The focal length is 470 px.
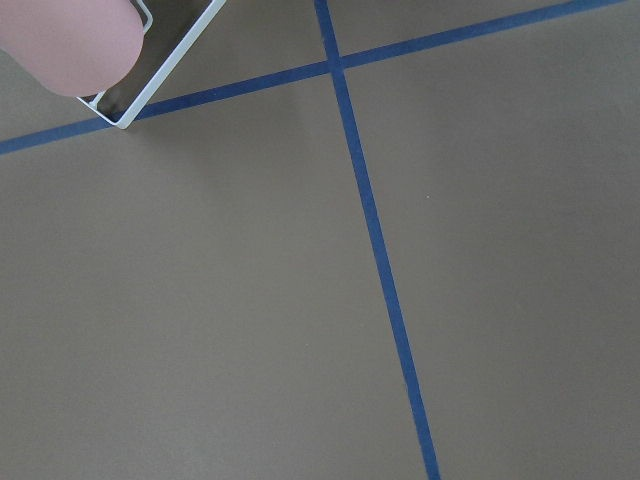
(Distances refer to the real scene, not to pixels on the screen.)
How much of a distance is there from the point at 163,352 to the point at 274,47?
254 millimetres

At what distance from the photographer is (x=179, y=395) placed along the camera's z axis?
0.37 m

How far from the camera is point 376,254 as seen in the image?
0.36 meters

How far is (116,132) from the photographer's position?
1.193 feet

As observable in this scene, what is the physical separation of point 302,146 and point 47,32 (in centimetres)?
17.8

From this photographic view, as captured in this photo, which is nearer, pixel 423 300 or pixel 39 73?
pixel 39 73

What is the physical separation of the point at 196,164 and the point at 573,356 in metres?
0.33

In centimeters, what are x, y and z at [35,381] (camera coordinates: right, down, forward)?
(-22.7, 11.1, 36.9)

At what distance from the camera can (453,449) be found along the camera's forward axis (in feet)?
1.19

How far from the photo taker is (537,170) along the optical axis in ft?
1.18

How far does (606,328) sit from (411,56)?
0.26 m

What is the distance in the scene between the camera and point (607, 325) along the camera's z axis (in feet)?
1.18

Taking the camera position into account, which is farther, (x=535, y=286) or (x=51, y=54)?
(x=535, y=286)

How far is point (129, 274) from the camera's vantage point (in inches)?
14.41

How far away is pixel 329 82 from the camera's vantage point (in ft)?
1.18

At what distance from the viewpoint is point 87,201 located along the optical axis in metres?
0.36

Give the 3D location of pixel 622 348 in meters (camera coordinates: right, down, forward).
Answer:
(0.234, 0.082, 0.359)

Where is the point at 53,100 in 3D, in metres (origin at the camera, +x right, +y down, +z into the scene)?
(-0.210, -0.112, 0.364)

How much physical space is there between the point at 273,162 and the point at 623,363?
0.31m

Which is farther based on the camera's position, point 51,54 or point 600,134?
point 600,134

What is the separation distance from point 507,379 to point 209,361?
233mm
